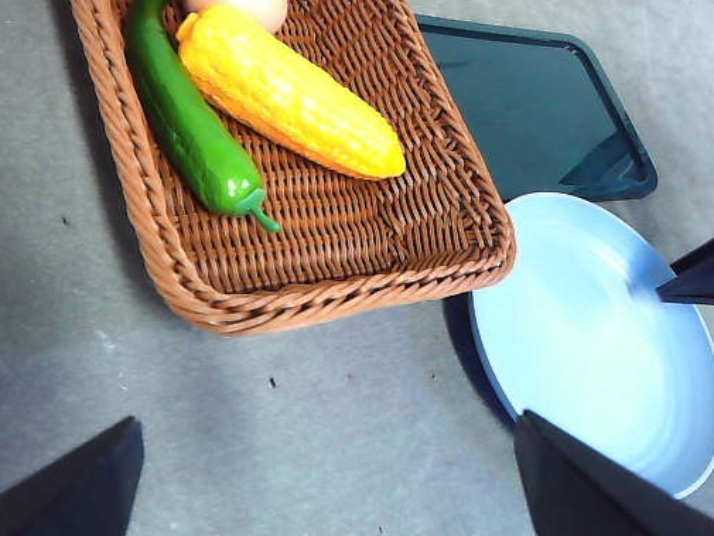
[request] How far from the camera would you say the plate at (590, 334) is?
(1) 794 mm
(2) 428 mm
[reply] 2
[request] How far from the camera would you say the yellow-orange corn at (289, 92) is?
(1) 506 mm
(2) 781 mm
(3) 328 mm
[reply] 3
[request] How far from the camera would you say the brown wicker basket at (293, 307) is?
(1) 161 mm
(2) 262 mm
[reply] 2
